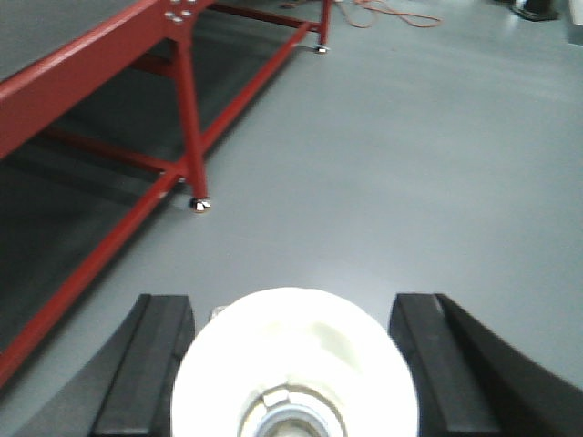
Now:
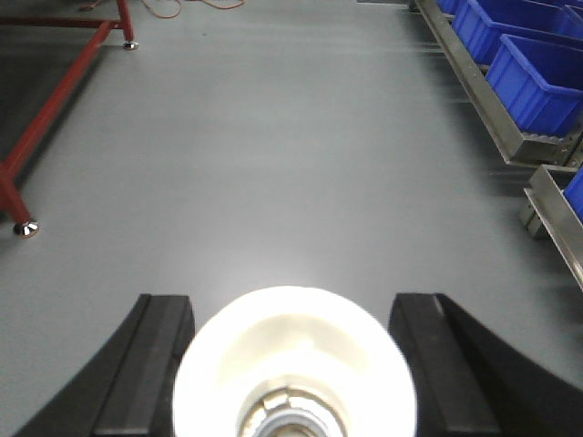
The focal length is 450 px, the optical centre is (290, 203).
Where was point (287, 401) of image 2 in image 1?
moved
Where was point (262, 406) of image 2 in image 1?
moved
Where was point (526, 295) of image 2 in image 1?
out of view
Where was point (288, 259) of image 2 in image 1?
[346, 272]
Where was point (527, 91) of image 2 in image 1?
out of view
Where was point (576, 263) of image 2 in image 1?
out of view
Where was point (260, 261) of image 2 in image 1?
[317, 271]
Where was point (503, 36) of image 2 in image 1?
out of view
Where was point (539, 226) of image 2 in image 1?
out of view
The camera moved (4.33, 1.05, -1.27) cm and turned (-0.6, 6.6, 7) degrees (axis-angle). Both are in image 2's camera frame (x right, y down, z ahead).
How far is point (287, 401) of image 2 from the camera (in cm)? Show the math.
In image 1: it moved, so can't triangulate
Estimated depth: about 11.5 cm
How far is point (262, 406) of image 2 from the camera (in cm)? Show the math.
In image 1: it moved, so can't triangulate
Estimated depth: about 11.4 cm
